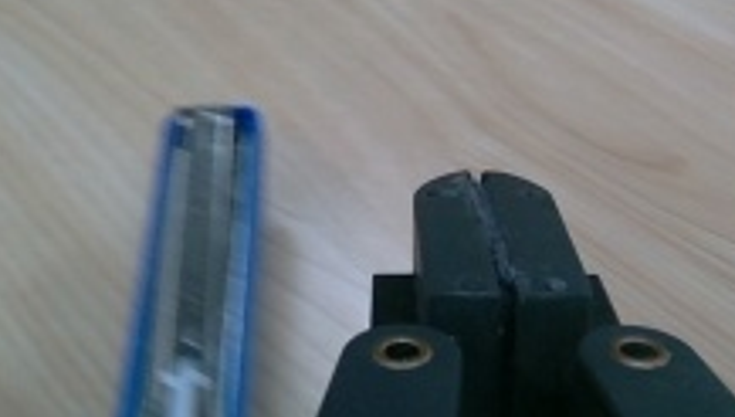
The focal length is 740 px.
the spot at pixel (513, 140) distance to camera (m):
0.228
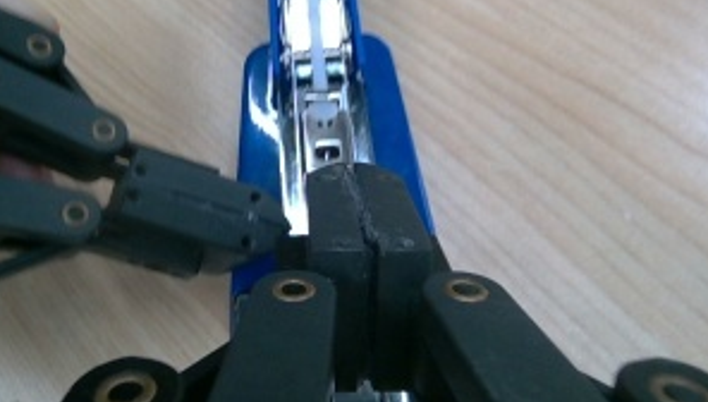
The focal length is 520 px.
the spot at pixel (163, 175) distance to camera (m):
0.108
